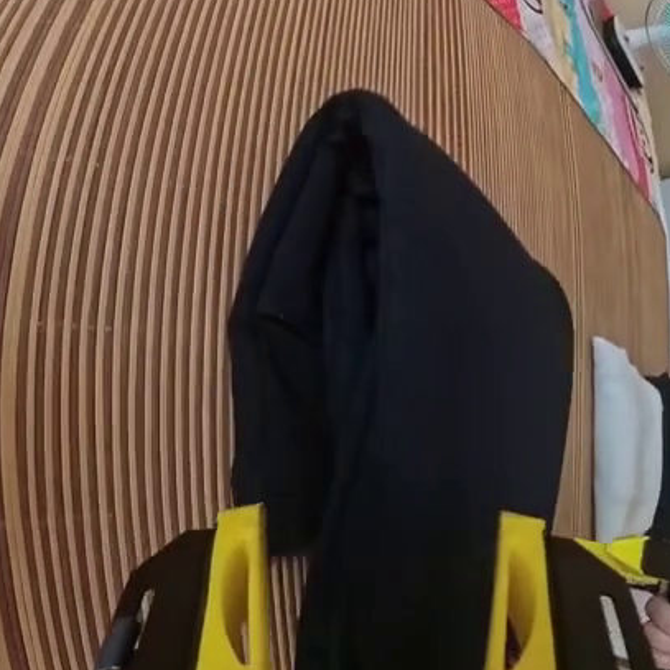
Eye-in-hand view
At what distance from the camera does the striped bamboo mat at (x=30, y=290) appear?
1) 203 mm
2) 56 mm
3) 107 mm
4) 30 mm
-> 1
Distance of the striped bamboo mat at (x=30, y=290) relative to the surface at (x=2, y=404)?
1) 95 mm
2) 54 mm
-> 2
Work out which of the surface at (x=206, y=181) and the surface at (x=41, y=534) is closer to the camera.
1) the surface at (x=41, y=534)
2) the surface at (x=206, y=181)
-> 1
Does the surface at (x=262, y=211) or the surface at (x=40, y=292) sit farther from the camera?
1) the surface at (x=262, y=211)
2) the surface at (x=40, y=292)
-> 1
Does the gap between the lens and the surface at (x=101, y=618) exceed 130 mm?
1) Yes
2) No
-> 1
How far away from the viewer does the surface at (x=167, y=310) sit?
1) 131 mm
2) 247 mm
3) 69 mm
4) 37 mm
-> 2
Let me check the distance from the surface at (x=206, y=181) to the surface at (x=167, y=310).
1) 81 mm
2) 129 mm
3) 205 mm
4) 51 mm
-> 1
